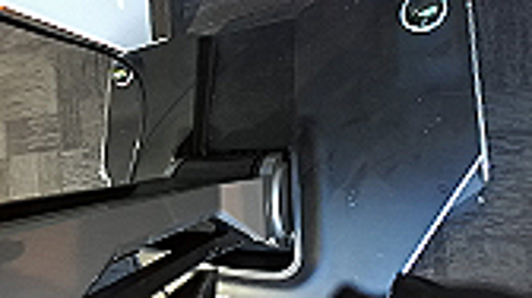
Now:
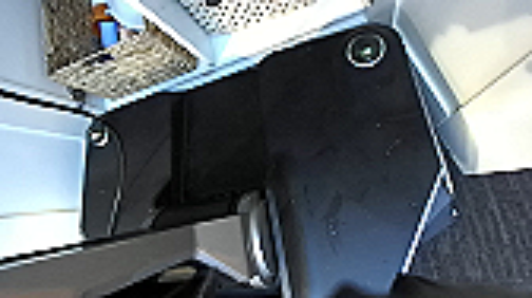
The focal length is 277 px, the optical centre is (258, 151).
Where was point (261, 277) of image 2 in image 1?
[276, 239]
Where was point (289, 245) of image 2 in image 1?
[307, 211]
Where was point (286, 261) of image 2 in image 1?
[301, 226]
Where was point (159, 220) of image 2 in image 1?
[181, 169]
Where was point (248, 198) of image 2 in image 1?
[271, 160]
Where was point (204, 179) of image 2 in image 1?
[226, 132]
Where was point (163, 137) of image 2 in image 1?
[187, 85]
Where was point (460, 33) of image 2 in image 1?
out of view
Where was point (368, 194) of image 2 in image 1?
[396, 171]
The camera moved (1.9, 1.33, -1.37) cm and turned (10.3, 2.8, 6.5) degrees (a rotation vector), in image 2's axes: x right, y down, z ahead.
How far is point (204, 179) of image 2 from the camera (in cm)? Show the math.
Same point in image 1: (226, 132)
Lens distortion: small
Corrected for the turn = (226, 132) rotated by (-10.3, -2.8, -6.5) degrees = (213, 186)
Shift in x = 213 − 204 = 9 px, too small to triangulate
Depth ≈ 50.7 cm
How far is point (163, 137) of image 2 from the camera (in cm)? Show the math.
Same point in image 1: (187, 85)
Lens distortion: small
Corrected for the turn = (187, 85) rotated by (-10.3, -2.8, -6.5) degrees = (170, 144)
Shift in x = 170 − 163 = 7 px, too small to triangulate
Depth ≈ 53.3 cm
